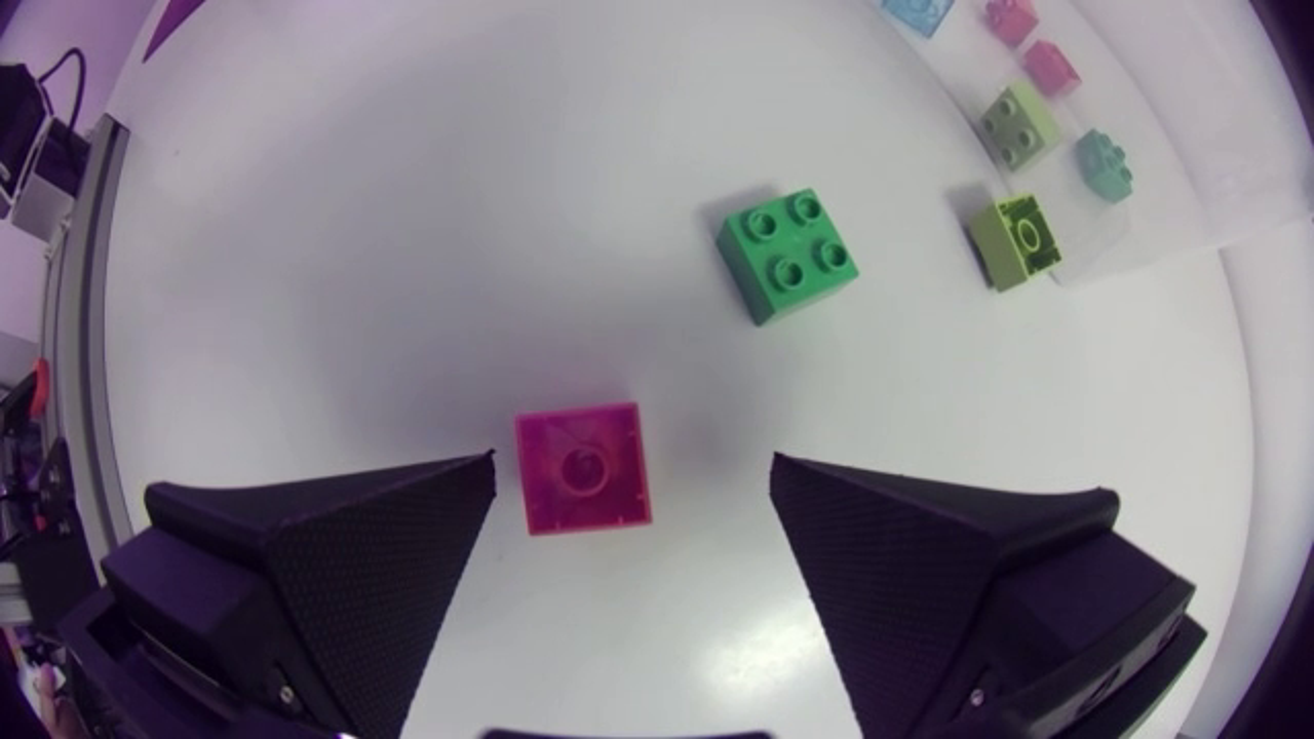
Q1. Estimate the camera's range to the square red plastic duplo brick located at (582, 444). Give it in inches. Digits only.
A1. 4.6

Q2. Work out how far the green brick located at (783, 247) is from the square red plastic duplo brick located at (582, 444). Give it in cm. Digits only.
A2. 7.9

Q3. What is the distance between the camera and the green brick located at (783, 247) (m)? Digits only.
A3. 0.129

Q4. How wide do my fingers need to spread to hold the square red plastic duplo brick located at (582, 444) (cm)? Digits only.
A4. 3.2

